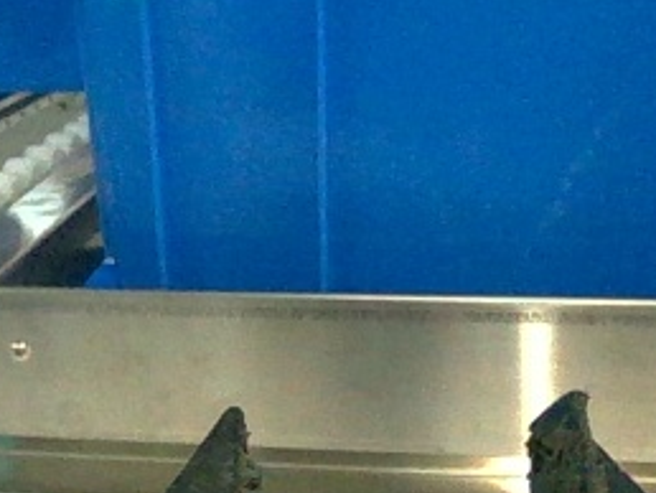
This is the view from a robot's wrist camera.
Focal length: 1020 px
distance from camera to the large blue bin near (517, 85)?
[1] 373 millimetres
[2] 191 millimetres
[1] 373 millimetres
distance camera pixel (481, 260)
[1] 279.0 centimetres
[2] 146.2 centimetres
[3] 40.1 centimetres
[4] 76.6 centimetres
[3] 40.1 centimetres
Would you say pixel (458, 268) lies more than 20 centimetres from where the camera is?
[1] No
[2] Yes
[2] Yes
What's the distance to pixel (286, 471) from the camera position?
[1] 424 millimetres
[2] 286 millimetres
[1] 424 millimetres
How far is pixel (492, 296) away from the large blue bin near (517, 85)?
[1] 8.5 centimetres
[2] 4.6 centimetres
[1] 8.5 centimetres
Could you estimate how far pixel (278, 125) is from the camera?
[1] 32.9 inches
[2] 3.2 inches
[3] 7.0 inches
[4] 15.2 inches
[4] 15.2 inches
